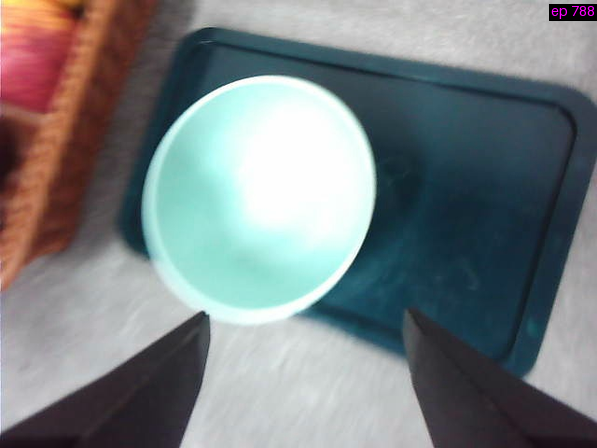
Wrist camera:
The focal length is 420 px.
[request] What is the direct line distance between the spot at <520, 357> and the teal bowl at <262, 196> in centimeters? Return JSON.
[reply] {"estimate_cm": 16.8}
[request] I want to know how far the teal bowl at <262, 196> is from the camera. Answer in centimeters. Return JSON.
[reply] {"estimate_cm": 26.5}
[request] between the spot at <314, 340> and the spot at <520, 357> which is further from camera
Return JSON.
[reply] {"estimate": "spot at <314, 340>"}
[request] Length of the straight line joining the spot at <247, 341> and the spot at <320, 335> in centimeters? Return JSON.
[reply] {"estimate_cm": 4.7}
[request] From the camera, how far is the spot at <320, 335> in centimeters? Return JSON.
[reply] {"estimate_cm": 25.0}
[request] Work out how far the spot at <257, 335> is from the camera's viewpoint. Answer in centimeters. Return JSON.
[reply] {"estimate_cm": 26.1}
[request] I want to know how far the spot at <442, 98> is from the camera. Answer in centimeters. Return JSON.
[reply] {"estimate_cm": 24.3}
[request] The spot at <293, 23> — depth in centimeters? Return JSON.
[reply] {"estimate_cm": 28.1}
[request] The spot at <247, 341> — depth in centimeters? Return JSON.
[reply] {"estimate_cm": 26.2}
